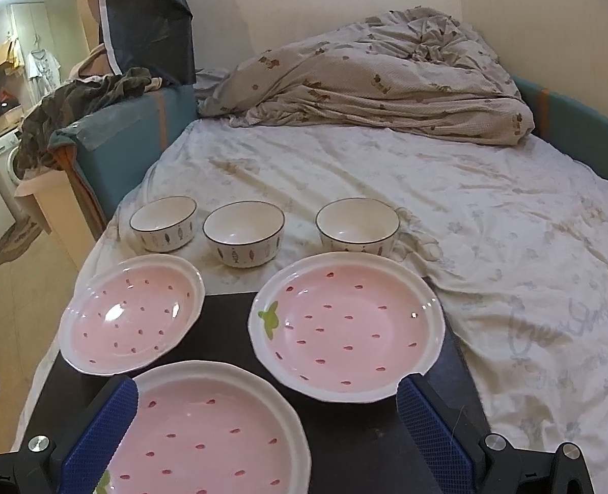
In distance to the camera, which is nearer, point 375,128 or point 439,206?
point 439,206

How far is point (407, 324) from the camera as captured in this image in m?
0.318

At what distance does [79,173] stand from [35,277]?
130.1 centimetres

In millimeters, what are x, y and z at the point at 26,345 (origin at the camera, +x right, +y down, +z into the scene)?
(-1127, 366, 856)

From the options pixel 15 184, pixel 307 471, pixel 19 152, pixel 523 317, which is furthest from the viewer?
pixel 15 184

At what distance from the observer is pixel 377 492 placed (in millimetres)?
186

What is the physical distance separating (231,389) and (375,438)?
13.5 centimetres

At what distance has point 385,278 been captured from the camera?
0.363 meters

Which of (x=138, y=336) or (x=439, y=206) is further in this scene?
(x=439, y=206)

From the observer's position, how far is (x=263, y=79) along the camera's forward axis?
109.2 cm

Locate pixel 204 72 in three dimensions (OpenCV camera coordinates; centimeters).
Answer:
(-43.6, -84.5, 127.3)

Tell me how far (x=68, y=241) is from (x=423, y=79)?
4.307 feet

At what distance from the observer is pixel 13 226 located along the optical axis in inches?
71.30

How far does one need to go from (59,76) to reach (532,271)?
12.155ft

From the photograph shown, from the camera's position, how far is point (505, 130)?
0.778 meters

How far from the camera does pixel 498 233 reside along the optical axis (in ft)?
1.442

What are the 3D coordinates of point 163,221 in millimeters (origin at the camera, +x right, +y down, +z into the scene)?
(-238, -48, 497)

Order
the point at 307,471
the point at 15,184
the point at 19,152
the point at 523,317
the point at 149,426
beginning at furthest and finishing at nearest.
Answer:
the point at 15,184 > the point at 19,152 > the point at 523,317 > the point at 149,426 > the point at 307,471

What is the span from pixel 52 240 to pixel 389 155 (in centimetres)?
198.1

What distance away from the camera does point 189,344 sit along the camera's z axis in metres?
0.319

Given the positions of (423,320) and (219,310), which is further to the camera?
(219,310)

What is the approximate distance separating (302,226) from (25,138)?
814 mm

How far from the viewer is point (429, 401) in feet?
0.270
